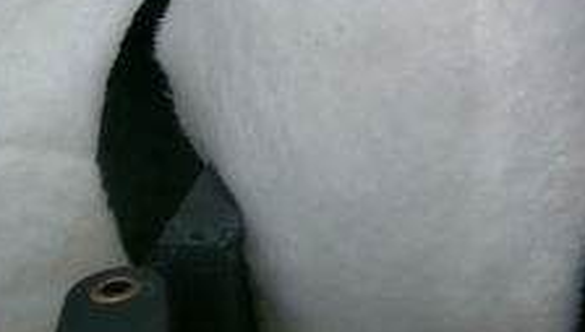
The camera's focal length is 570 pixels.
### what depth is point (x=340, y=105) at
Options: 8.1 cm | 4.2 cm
8.1 cm

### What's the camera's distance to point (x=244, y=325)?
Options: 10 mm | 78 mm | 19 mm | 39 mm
78 mm

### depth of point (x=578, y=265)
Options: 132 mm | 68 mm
68 mm

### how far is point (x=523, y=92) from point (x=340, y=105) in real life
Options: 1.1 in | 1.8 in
1.1 in

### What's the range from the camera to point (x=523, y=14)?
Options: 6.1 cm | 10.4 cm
6.1 cm

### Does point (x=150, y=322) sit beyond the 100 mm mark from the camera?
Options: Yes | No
No

